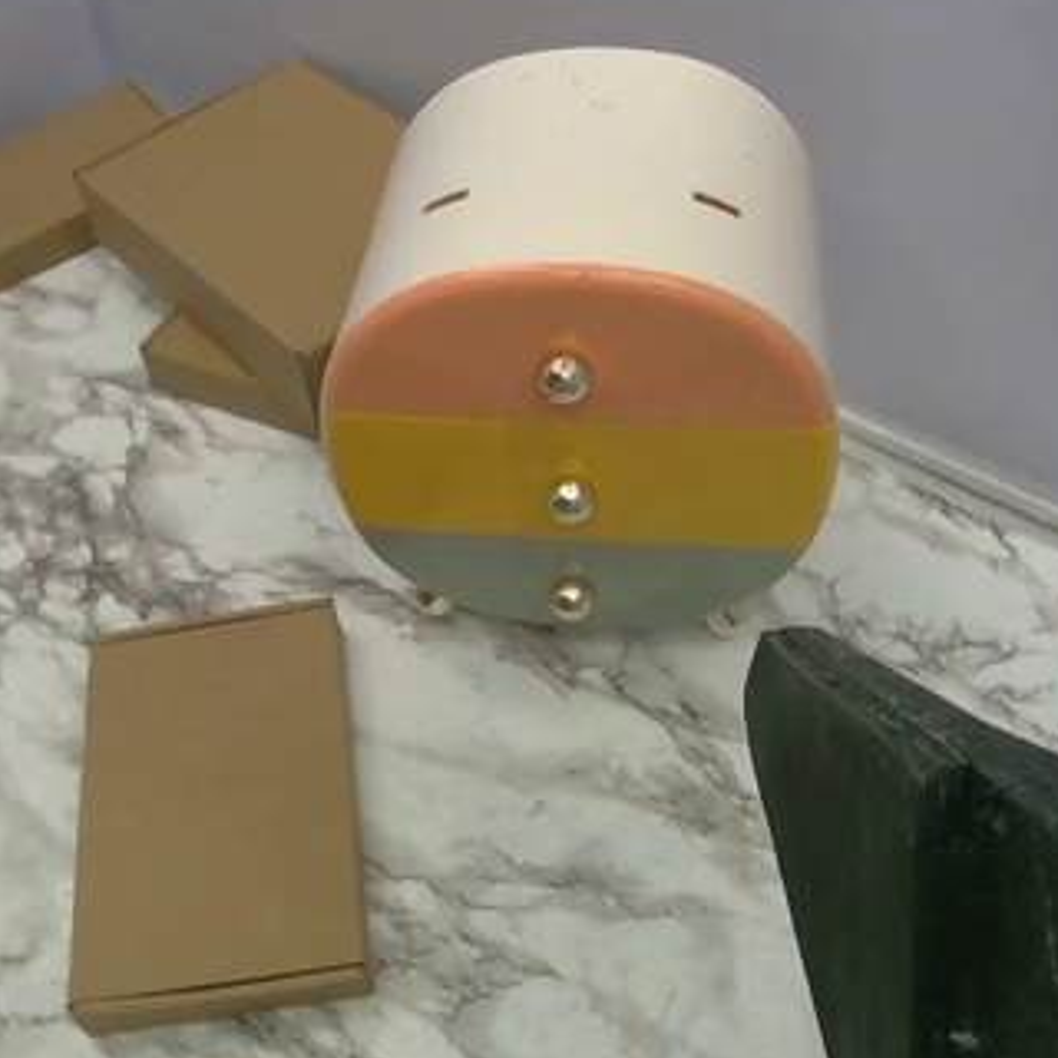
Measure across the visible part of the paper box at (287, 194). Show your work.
True span ~ 19.0 cm
Edge pixels: (183, 308), (371, 103)
Span in the image = sqrt((371 - 183)**2 + (308 - 103)**2) = 278 px
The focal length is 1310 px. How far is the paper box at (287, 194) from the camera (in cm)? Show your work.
Depth = focal length * true span / span in the image = 1310 * 19.0 / 278 = 89.5 cm
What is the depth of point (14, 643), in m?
0.74
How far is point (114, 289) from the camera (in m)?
0.93
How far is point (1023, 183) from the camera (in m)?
0.61
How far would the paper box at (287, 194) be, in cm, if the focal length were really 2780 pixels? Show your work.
Depth = focal length * true span / span in the image = 2780 * 19.0 / 278 = 190.0 cm
